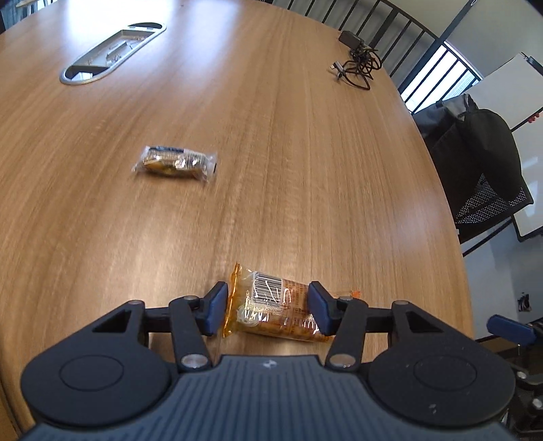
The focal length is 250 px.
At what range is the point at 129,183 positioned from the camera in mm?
186

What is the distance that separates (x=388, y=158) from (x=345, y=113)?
98mm

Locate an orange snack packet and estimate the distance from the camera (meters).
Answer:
(277, 304), 0.152 meters

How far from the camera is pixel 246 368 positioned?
5.9cm

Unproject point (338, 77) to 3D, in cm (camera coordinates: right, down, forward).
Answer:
(13.5, -29.4, 41.9)

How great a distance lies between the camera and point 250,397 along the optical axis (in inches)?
1.92

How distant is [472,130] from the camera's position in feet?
1.364

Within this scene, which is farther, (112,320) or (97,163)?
(97,163)

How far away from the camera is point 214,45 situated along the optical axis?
339 millimetres

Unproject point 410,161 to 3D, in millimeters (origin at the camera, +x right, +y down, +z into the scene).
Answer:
(233, -109, 362)

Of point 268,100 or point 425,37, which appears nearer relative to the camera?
point 268,100

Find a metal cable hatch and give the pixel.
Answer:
(112, 53)

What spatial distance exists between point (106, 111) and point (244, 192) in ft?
0.593

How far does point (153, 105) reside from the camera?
0.234 m

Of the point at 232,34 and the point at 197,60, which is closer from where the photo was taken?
the point at 197,60

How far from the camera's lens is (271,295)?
0.503 ft

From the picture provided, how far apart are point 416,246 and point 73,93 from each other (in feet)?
1.523

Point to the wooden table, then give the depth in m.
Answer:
[272, 153], 0.255 m

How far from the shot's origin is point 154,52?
285 millimetres
